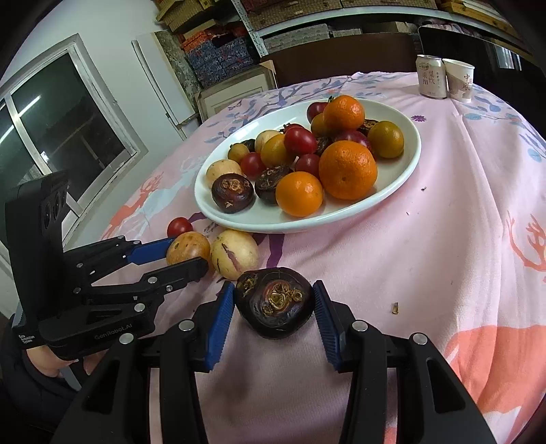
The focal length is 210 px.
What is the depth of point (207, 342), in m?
0.071
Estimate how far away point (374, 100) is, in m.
0.304
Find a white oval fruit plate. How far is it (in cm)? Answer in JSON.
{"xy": [258, 218], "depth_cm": 19.1}
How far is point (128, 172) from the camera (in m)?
1.036
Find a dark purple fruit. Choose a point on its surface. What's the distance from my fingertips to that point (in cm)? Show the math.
Where the fingertips would meet: at (276, 290), depth: about 12.9 cm
Dark purple fruit: at (232, 190), depth: about 19.4 cm
Forward = object depth - fingertip depth = 19.4 - 12.9 = 6.5 cm
Right of the fingertips: about -4.1 cm
Down from the fingertips: about -7.7 cm
Total distance = sqrt(forward^2 + right^2 + down^2) = sqrt(6.5^2 + (-4.1)^2 + (-7.7)^2) = 10.9 cm
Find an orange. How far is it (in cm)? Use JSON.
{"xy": [347, 168], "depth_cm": 13.9}
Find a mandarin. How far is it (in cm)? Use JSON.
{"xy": [344, 113], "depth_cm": 16.8}
